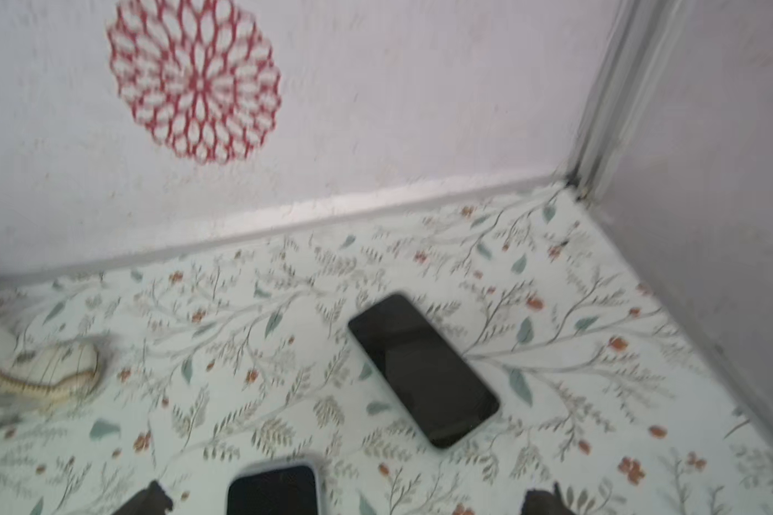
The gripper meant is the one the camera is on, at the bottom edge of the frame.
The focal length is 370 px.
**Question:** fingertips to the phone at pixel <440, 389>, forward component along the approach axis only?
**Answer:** 7.7 in forward.

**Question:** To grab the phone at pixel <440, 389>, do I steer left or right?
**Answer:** Right, that's it.

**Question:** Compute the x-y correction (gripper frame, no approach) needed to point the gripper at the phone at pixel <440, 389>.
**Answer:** It's 3.1 in right and 4.6 in down in the gripper's frame.

